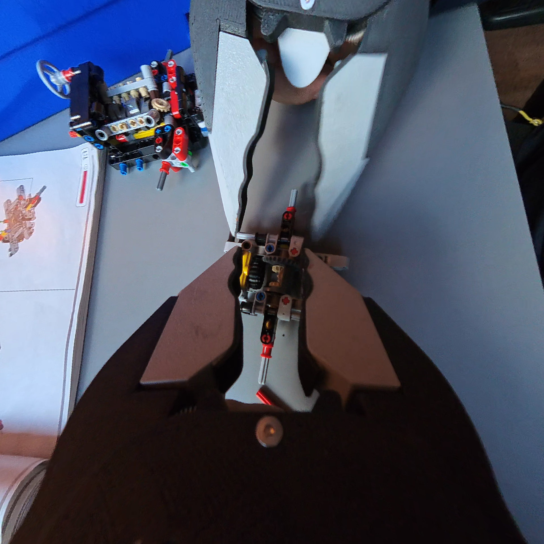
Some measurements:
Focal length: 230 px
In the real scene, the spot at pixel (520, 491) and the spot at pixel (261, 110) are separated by 10 in, point to point.
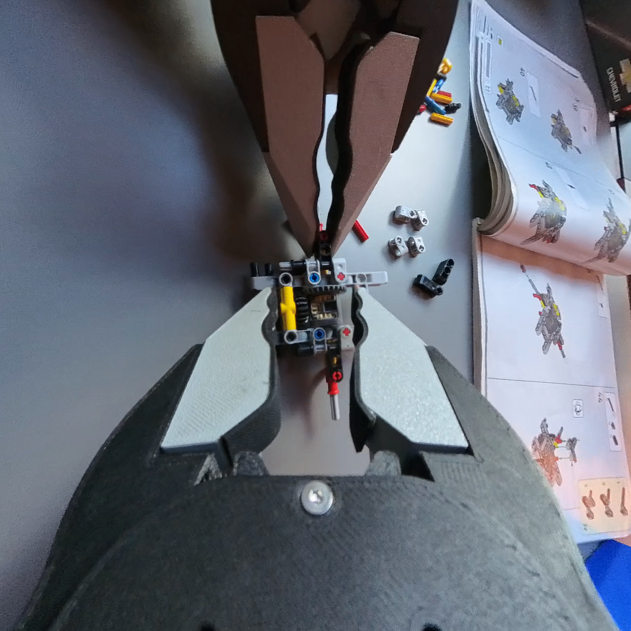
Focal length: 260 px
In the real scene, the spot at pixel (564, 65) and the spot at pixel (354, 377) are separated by 20 in, point to point.
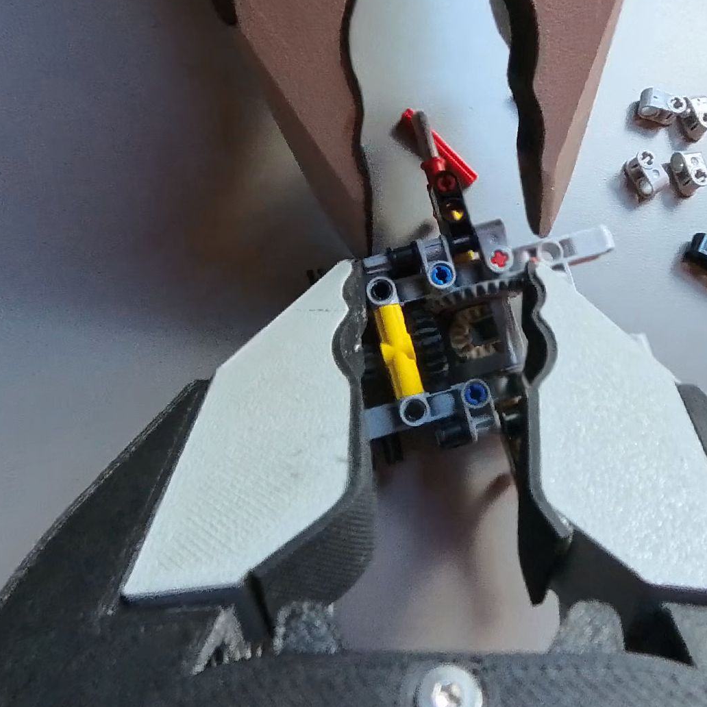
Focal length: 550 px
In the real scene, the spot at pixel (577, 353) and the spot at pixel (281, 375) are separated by 2 in, point to point.
